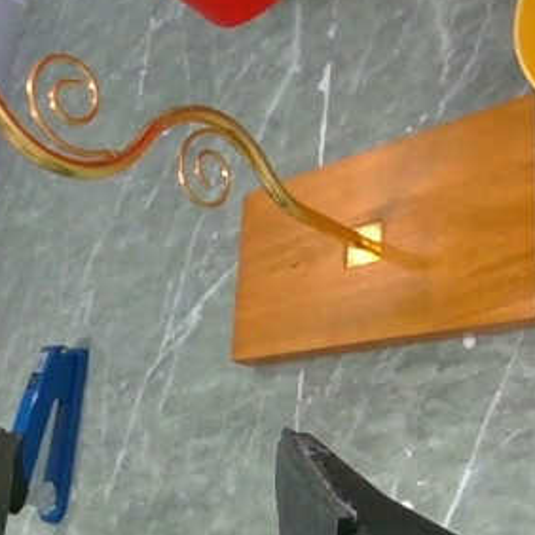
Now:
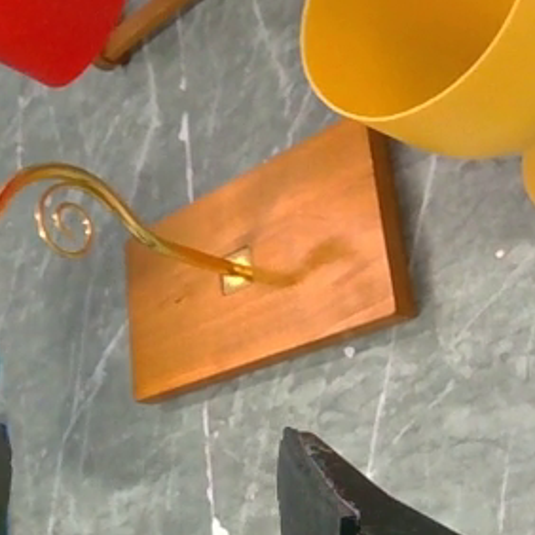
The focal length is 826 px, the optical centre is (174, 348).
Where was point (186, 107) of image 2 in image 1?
[332, 56]
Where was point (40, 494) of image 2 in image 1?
[114, 425]
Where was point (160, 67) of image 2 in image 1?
[309, 9]
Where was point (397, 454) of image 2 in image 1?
[503, 457]
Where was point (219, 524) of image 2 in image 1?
hidden
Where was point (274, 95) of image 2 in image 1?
[431, 59]
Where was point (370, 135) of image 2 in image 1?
out of view
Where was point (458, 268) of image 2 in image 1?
out of view
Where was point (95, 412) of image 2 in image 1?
[184, 355]
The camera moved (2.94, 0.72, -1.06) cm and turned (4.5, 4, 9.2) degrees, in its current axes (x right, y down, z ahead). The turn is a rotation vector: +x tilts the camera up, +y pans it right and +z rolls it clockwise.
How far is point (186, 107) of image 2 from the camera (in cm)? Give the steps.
In image 1: (332, 56)
Lens distortion: small
Without the rotation = (332, 56) rotated by (-4.5, -4, -9.2) degrees = (228, 113)
Shift in x = 228 − 186 = 42 px
Pixels from centre = 228 − 174 = 54 px
Depth = (focal length × move right − pixels from centre × move ahead) ÷ shift = (826 × 2.94 − 54 × (-1.06)) ÷ 42 = (2428.44 − (-57.24)) ÷ 42 = 2485.68 ÷ 42 = 59.2 cm
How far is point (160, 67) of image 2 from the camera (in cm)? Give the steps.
In image 1: (309, 9)
Lens distortion: small
Without the rotation = (309, 9) rotated by (-4.5, -4, -9.2) degrees = (199, 72)
Shift in x = 199 − 160 = 39 px
Pixels from centre = 199 − 174 = 25 px
Depth = (focal length × move right − pixels from centre × move ahead) ÷ shift = (826 × 2.94 − 25 × (-1.06)) ÷ 39 = (2428.44 − (-26.5)) ÷ 39 = 2454.94 ÷ 39 = 62.9 cm
